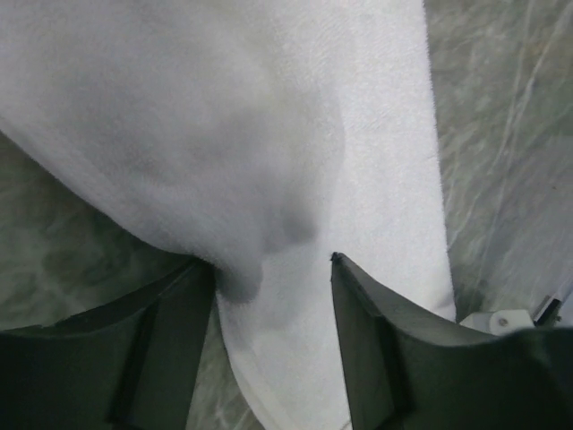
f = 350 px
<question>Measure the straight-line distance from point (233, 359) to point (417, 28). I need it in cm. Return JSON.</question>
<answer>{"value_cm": 19.7}</answer>
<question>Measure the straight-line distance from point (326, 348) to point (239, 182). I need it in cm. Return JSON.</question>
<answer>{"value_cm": 12.4}</answer>
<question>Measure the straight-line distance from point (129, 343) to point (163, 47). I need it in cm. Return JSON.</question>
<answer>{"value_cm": 9.0}</answer>
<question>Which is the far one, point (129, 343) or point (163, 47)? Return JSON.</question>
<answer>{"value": "point (163, 47)"}</answer>
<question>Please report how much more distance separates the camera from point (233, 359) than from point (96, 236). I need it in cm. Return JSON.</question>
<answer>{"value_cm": 5.7}</answer>
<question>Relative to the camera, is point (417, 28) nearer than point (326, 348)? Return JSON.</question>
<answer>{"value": true}</answer>
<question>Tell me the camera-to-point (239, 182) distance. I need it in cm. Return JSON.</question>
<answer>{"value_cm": 14.2}</answer>
